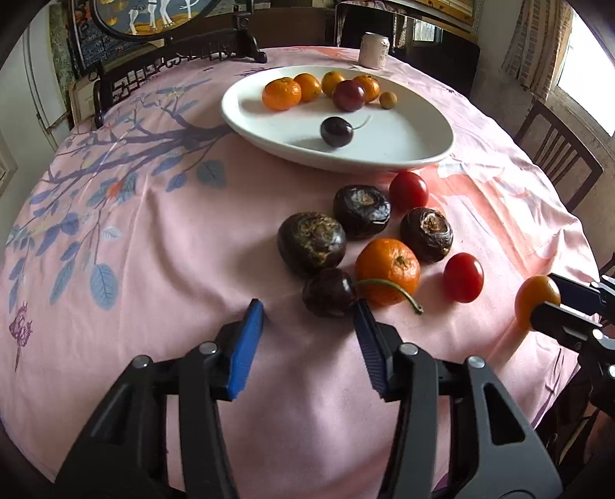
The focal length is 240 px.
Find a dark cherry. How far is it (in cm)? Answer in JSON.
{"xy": [327, 295], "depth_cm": 11.2}
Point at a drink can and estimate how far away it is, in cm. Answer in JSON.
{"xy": [374, 45], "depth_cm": 36.8}
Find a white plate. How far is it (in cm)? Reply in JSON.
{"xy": [408, 136], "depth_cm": 23.0}
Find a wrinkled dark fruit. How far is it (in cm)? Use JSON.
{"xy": [361, 208], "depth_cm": 14.5}
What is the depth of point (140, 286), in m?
0.126
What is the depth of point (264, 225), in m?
0.158
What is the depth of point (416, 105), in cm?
25.1
